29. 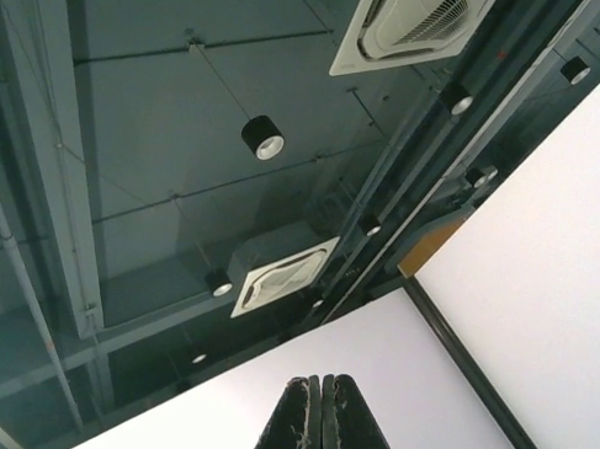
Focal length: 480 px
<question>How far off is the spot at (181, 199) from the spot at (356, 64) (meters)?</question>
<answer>1.68 metres</answer>
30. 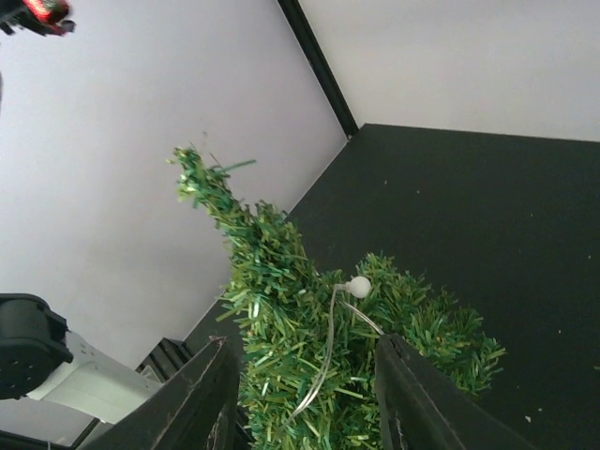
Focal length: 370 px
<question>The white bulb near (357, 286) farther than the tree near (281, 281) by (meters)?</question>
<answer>0.08 metres</answer>
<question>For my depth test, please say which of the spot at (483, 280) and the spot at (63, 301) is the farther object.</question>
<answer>the spot at (63, 301)</answer>
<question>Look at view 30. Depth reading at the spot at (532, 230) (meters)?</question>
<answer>0.58 metres</answer>
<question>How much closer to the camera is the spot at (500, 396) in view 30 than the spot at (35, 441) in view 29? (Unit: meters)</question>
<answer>4.32 metres</answer>
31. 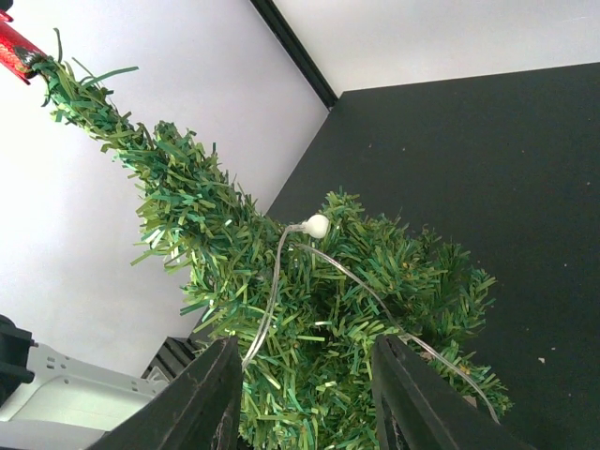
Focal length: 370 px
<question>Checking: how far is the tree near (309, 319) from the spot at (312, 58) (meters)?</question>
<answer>0.85 metres</answer>
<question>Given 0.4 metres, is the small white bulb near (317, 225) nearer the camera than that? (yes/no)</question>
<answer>yes</answer>
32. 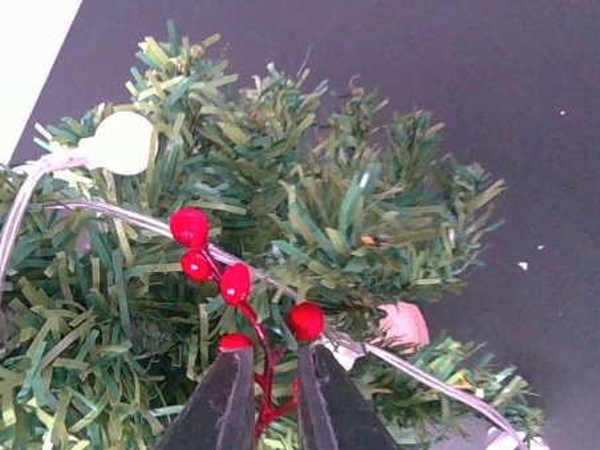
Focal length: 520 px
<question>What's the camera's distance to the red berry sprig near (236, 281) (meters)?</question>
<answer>0.11 metres</answer>
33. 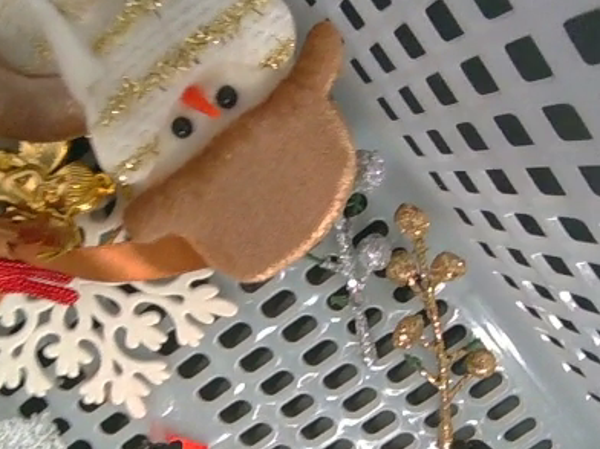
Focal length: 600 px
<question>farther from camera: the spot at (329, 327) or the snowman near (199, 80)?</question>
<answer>the spot at (329, 327)</answer>
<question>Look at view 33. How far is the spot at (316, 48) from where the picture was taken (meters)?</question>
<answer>0.13 metres</answer>
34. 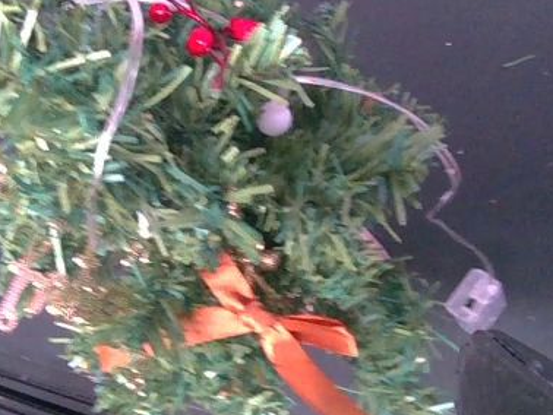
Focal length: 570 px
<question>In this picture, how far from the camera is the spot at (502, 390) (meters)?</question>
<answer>0.09 metres</answer>
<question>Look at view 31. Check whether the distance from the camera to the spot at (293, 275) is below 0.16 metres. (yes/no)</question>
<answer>no</answer>
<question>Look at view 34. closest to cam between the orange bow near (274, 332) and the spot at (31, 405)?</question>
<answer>the orange bow near (274, 332)</answer>
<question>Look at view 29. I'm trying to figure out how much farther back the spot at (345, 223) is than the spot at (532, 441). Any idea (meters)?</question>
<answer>3.38 metres</answer>
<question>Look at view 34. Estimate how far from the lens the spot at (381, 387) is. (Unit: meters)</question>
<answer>0.27 metres</answer>
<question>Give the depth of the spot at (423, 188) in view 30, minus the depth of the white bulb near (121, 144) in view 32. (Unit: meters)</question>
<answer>0.63 metres</answer>
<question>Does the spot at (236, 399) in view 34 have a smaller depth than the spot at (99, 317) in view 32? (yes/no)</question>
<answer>no</answer>
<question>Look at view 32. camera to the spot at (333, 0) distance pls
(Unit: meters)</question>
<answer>0.50 metres</answer>
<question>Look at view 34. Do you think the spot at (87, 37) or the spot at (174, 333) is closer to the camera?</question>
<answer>the spot at (87, 37)</answer>
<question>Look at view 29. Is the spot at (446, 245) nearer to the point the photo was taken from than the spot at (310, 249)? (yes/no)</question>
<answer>yes</answer>
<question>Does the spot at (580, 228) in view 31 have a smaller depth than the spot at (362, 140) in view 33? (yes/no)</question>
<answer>no</answer>
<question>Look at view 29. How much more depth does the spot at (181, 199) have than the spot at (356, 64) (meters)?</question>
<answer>1.05 metres</answer>
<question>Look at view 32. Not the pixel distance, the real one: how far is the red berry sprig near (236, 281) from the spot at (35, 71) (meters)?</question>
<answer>0.73 metres</answer>
